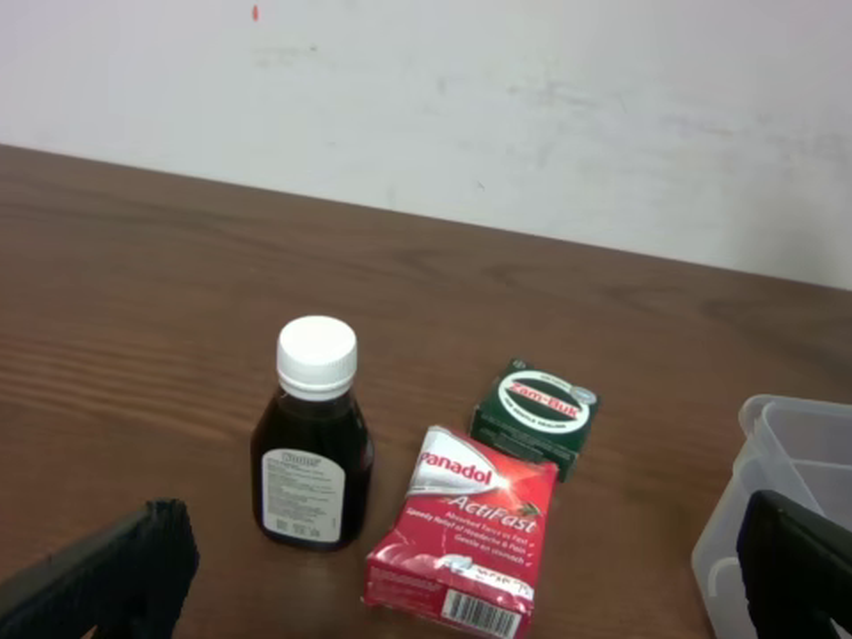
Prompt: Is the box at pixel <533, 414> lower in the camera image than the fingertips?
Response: no

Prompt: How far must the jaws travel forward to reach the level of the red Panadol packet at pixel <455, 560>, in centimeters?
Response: 9.8 cm

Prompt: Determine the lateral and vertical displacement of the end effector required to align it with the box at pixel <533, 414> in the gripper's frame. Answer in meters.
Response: right: 0.046 m, down: 0.122 m

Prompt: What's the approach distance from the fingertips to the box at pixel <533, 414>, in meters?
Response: 0.204 m

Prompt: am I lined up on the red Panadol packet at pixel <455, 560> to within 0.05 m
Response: no

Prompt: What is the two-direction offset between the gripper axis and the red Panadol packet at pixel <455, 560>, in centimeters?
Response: right: 0.1 cm, down: 12.0 cm

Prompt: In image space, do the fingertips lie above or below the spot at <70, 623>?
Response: above

